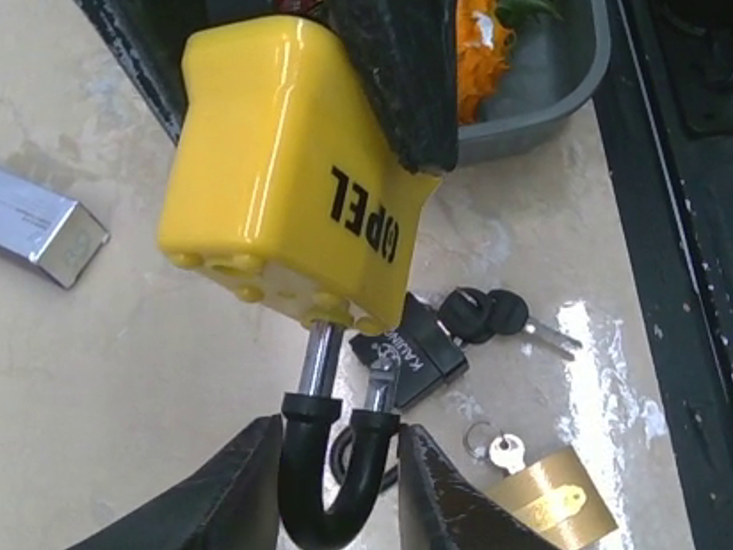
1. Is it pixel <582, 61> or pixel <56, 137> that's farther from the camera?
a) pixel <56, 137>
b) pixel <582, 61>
a
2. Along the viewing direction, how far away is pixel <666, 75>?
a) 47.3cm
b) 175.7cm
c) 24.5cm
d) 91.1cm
a
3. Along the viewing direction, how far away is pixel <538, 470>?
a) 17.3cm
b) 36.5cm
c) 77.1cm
b
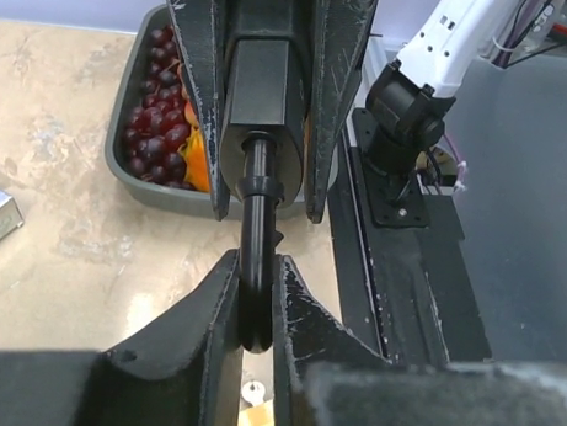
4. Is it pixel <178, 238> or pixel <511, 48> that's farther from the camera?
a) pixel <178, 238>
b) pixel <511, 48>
b
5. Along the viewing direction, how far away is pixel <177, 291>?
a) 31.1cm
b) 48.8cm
b
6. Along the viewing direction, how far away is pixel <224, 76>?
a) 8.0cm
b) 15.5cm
b
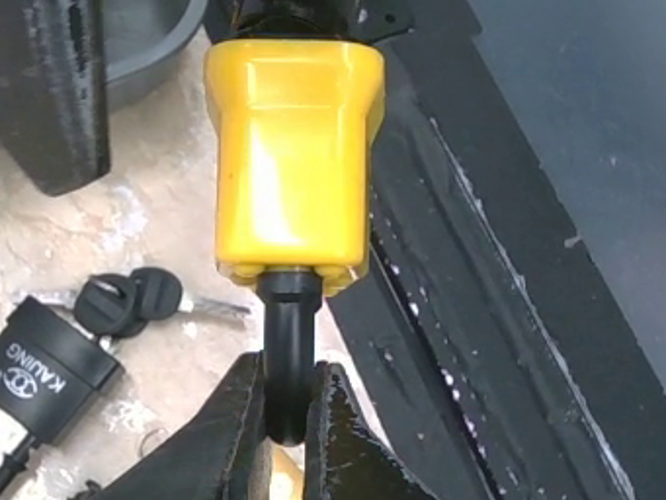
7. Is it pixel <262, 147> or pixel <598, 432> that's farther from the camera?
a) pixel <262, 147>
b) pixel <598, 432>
b
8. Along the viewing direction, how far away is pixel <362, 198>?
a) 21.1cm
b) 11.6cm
b
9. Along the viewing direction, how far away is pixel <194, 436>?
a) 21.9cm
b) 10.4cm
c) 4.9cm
b
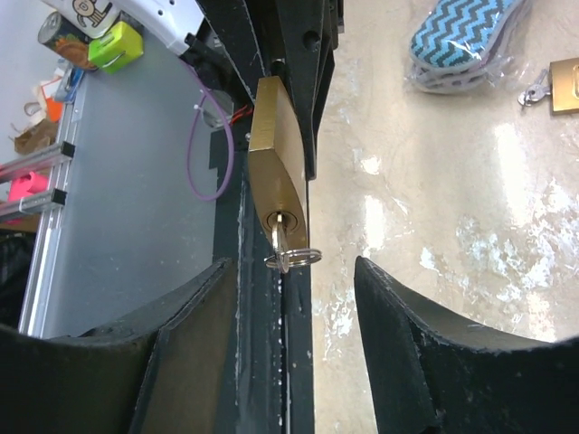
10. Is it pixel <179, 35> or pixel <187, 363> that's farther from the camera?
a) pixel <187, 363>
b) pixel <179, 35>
b
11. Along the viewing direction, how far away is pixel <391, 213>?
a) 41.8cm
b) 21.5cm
a
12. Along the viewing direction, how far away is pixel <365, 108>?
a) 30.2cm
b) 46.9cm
b
